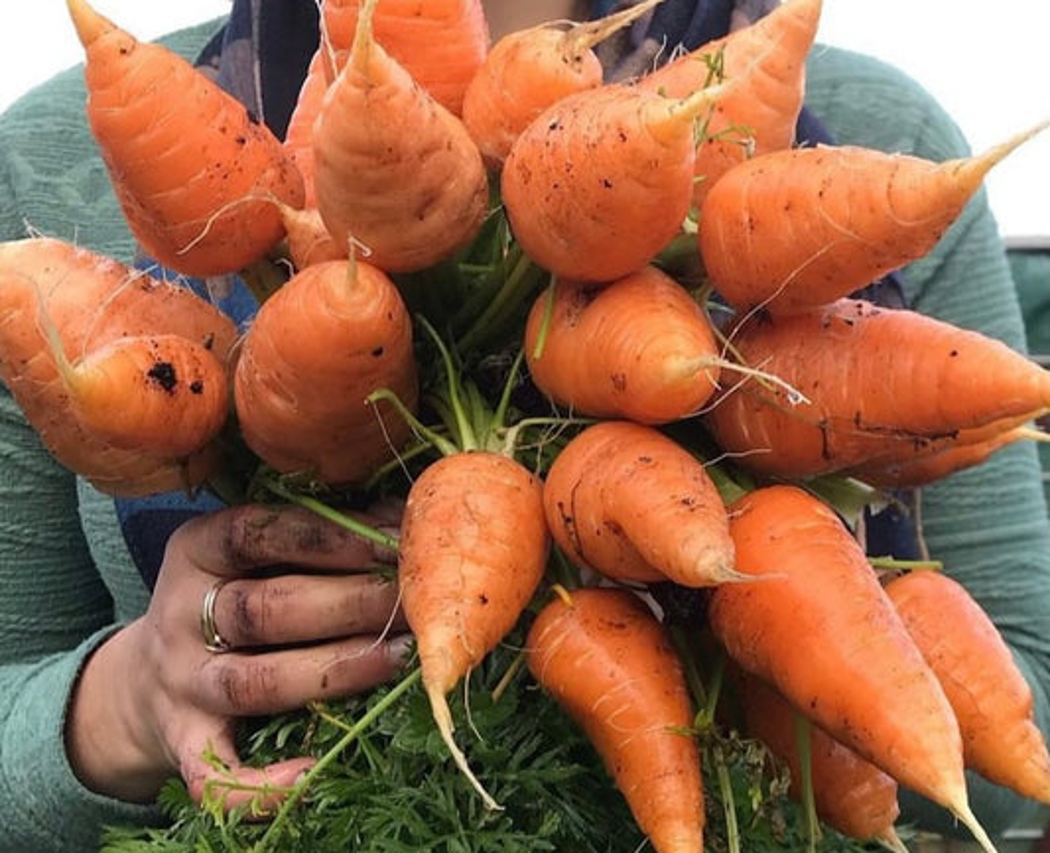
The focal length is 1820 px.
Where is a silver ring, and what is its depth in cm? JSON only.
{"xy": [209, 621], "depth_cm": 56.1}
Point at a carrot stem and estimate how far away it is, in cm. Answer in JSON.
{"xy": [331, 757], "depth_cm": 50.9}
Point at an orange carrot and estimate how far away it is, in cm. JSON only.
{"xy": [469, 568], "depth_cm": 50.8}
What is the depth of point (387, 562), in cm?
54.9
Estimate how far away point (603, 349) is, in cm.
50.9
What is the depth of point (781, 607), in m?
0.503
